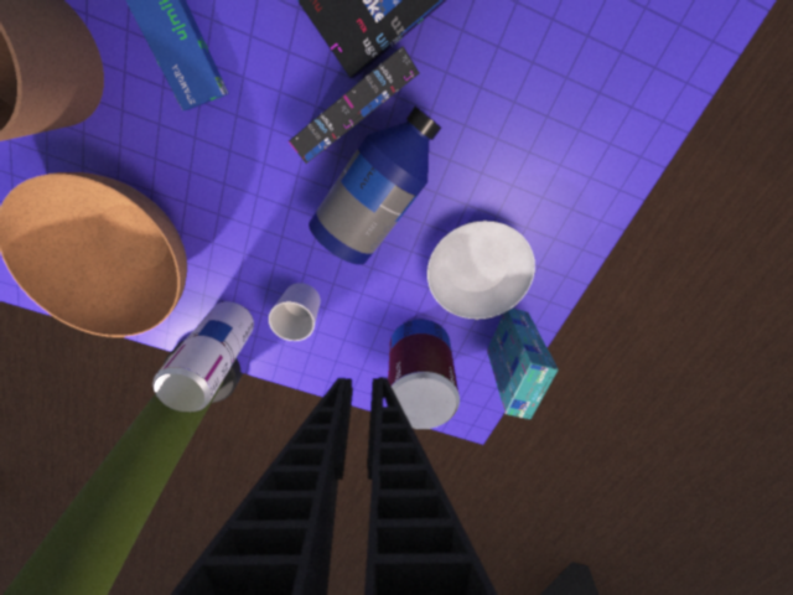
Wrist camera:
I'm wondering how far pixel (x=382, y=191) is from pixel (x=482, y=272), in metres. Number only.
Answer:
0.163
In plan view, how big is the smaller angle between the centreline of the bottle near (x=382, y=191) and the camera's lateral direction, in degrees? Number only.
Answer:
53
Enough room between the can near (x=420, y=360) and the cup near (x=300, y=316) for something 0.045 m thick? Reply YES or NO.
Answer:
YES
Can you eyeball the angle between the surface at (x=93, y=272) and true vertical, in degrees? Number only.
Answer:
47
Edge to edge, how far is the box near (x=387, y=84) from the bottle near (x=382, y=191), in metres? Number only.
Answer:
0.013
